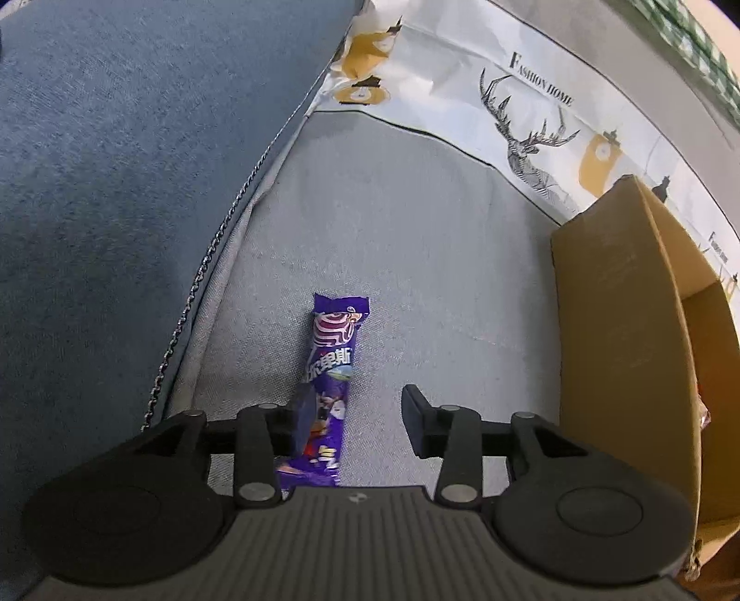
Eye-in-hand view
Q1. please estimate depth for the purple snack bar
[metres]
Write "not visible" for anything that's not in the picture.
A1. 0.170 meters

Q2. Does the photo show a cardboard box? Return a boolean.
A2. true

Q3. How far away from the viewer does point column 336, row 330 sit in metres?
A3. 0.178 meters

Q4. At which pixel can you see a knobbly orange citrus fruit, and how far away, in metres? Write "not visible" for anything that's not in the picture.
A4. not visible

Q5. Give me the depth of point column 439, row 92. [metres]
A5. 0.397 meters

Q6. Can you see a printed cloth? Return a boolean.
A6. true

